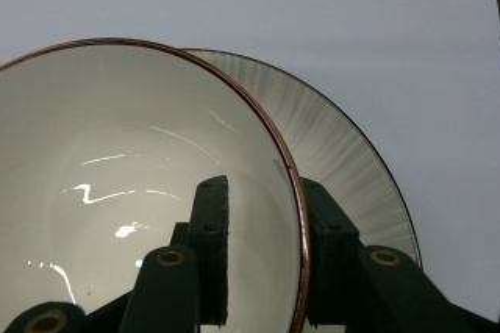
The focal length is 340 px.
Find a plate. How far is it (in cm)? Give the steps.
Pixel: (346, 152)
Endpoints: (243, 56), (418, 248)
Apparent size = sqrt((418 - 243)^2 + (248 - 56)^2) = 260 px
True size ≈ 9.7 cm
Distance = focal length * true size / apparent size = 340 * 9.7 / 260 = 12.7 cm
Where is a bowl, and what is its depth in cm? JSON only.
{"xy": [92, 189], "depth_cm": 14.0}
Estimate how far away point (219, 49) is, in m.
0.178
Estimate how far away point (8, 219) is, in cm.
12.5
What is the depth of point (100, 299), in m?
0.126
